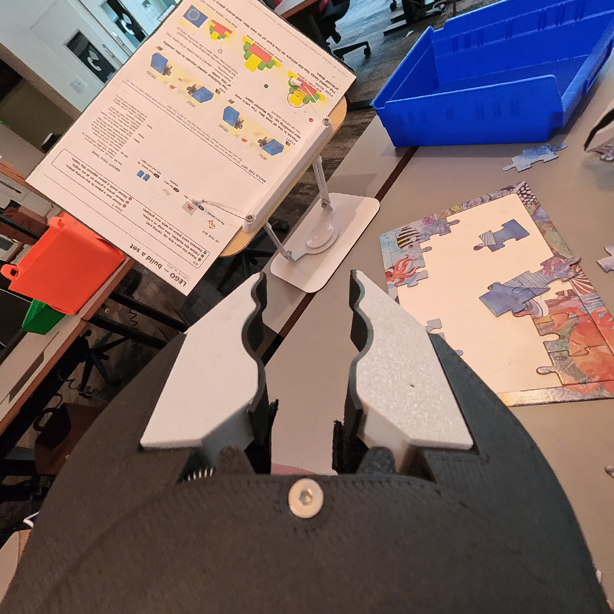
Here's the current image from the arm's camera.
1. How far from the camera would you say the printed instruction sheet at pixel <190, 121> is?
I'd say 41.9 centimeters.
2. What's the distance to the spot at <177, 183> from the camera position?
Maybe 41.3 centimeters.
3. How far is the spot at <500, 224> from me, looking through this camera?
That's 38.8 centimeters.
